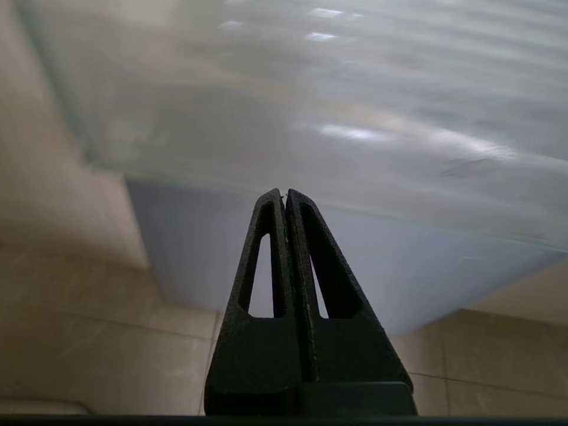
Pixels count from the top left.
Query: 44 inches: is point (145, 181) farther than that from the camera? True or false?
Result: false
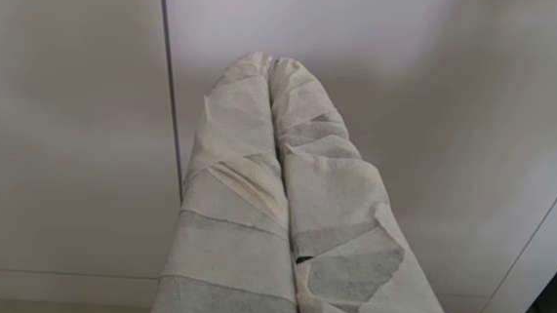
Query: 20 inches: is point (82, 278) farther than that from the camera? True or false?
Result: true
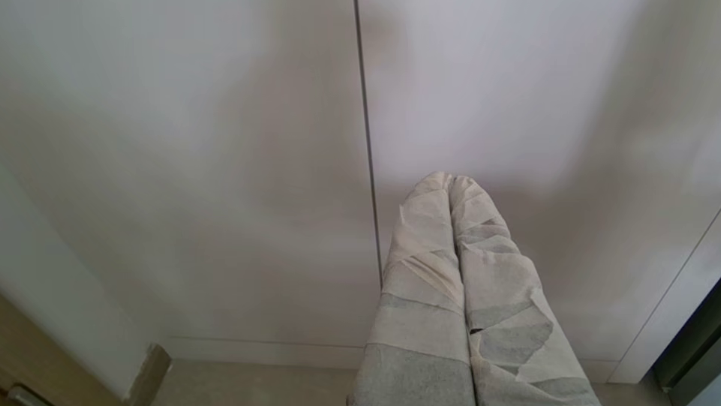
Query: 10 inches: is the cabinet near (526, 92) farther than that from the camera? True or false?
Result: true
